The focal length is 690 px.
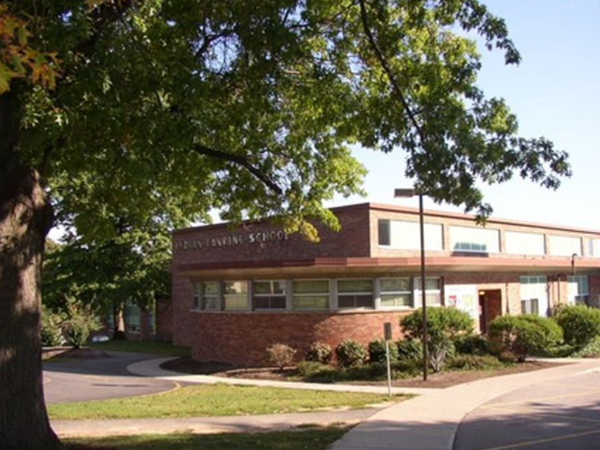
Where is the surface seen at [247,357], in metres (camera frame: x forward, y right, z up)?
(25.71, -1.96, -4.92)

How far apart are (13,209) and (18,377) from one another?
1.97 metres

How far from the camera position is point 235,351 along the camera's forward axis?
26.2 meters

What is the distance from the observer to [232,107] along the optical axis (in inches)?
486

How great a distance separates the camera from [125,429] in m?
13.1

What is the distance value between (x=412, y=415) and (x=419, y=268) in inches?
454

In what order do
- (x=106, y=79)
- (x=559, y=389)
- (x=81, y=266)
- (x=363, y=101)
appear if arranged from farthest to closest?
(x=81, y=266), (x=559, y=389), (x=363, y=101), (x=106, y=79)

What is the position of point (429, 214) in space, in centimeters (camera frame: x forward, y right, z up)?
(2948, 551, 43)

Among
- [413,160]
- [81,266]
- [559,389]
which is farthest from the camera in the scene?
[81,266]

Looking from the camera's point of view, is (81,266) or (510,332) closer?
(510,332)

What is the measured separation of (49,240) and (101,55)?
53.0m

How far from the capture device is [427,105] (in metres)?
10.7

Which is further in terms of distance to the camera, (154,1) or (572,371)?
(572,371)

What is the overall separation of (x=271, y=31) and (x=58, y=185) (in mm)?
26300

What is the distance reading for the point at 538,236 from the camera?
125 ft

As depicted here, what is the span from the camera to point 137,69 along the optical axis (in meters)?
8.91

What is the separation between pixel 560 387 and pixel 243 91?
1230 cm

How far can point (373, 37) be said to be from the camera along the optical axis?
37.7 feet

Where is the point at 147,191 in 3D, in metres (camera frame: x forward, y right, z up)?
(13.77, -3.03, 0.66)

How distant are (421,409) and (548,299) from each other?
23.2 metres

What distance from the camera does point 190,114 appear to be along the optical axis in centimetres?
984

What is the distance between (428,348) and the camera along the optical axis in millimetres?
22555

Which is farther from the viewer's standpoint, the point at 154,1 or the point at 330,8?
the point at 330,8
